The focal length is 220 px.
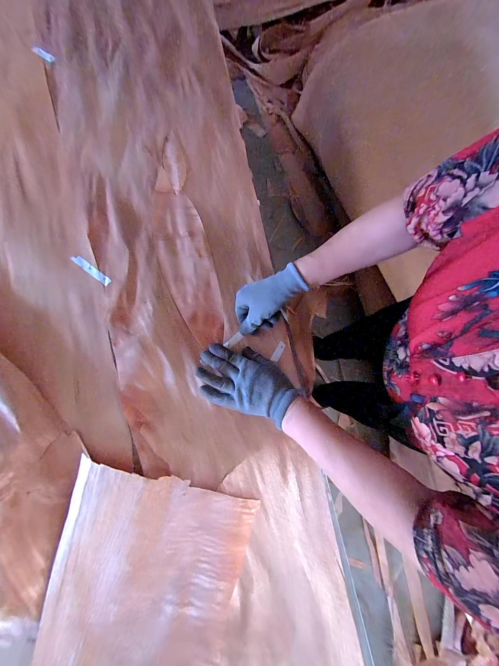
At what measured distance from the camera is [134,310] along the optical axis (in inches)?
14.49

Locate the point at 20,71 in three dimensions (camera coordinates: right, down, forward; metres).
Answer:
(-0.460, -0.526, 0.447)

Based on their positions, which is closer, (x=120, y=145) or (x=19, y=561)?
(x=19, y=561)

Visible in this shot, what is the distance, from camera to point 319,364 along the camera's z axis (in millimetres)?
1141

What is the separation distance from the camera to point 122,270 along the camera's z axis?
38.1 centimetres

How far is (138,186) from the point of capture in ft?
1.388

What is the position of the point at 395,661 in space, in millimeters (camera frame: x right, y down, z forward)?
(634, 1427, 967)

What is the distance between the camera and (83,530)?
29.0 cm

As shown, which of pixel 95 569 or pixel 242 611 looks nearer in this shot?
pixel 95 569

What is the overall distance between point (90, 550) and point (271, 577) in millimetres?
256

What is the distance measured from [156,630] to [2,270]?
1.928 feet

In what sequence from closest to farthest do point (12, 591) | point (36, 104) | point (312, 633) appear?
point (12, 591) < point (312, 633) < point (36, 104)

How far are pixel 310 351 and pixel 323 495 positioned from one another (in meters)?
0.811

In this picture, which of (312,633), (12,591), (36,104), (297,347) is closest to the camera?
(12,591)

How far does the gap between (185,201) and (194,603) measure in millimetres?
641

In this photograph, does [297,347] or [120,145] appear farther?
[297,347]

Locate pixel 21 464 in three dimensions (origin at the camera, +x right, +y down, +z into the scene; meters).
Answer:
(-0.311, 0.179, 0.303)

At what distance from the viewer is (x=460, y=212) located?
222mm

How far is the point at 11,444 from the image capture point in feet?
0.993

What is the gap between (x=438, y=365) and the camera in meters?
0.222

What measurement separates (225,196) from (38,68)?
1.453ft

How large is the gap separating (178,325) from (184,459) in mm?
212

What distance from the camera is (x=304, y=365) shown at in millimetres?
1145
